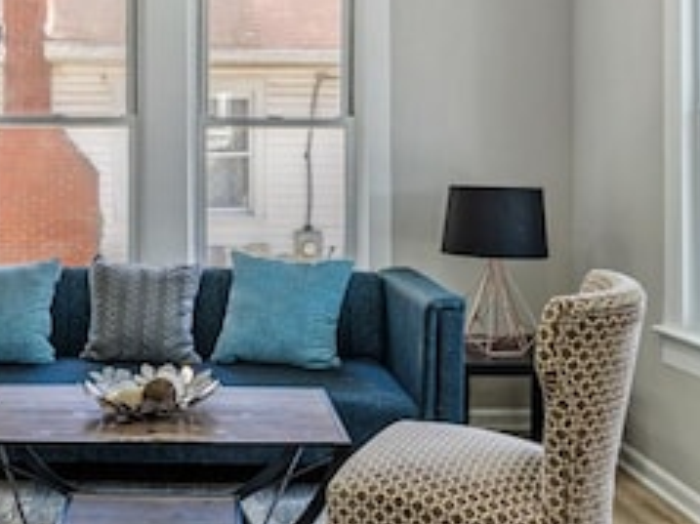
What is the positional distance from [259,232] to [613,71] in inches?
65.2

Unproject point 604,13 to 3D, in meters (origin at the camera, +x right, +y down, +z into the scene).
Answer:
(1.04, -1.04, 4.14)

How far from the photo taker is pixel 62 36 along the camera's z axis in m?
4.25

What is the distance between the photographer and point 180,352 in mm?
3860

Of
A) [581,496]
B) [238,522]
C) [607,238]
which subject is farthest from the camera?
[607,238]

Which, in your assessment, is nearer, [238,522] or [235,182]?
[238,522]

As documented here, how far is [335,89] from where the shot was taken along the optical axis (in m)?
4.46

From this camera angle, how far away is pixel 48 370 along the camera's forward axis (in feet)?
12.0

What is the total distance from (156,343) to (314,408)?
47.6 inches

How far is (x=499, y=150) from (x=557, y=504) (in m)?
2.52

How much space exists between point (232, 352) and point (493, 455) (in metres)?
1.59

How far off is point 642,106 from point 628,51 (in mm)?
259

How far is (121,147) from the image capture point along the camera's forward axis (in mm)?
4347

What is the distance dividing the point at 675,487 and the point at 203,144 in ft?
7.51

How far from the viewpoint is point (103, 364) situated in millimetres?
3814

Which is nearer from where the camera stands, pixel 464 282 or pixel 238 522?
pixel 238 522

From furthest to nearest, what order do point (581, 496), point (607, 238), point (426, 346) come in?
point (607, 238), point (426, 346), point (581, 496)

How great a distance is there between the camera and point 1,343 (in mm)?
3674

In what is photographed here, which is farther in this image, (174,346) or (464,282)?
(464,282)

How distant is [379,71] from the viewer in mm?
4375

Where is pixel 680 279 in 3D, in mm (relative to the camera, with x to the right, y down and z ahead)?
(1120, 42, 3633)

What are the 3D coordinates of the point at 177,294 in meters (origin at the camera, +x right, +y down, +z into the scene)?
(-0.70, 0.13, 3.89)

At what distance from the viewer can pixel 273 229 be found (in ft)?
14.7
